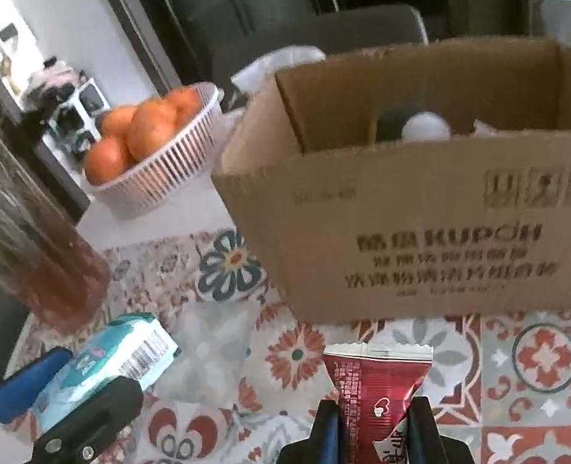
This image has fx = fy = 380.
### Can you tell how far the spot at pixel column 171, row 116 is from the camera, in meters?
0.527 meters.

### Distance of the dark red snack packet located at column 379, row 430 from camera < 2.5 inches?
No.

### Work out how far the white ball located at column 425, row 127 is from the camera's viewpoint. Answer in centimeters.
26.1 centimeters.

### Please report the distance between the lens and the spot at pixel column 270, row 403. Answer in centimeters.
26.4 centimeters.

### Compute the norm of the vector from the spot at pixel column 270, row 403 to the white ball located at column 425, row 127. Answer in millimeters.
234 millimeters.

